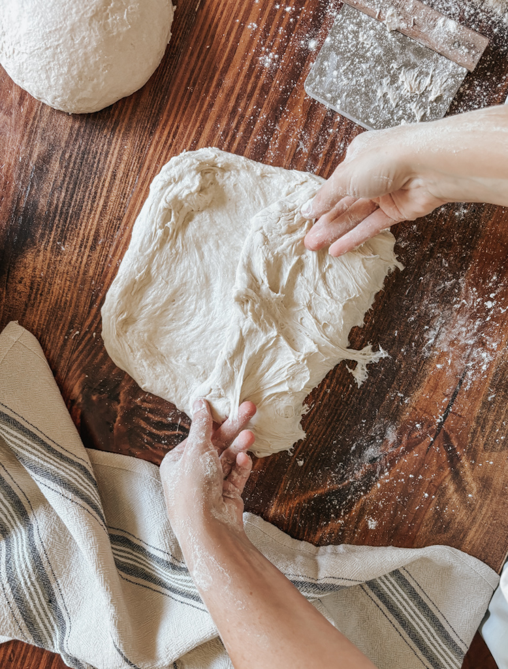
Now find how far the bench scraper blade near (381, 74) is from the sourdough dough near (236, 293). Use cm.
28.6 cm.
How far does the point at (272, 24) sit from the point at (77, 300)? Use cm.
38.6 cm.
Report the depth value at the bench scraper blade. Use cm.
60.9 cm.
Say the depth of the sourdough dough near (236, 293). Use cm.
57.2 cm.
Depth estimate for the point at (258, 72), please. Use cm.
64.1 cm.
Please report the distance between the lens and the point at (272, 24). Use cm.
63.6 cm.
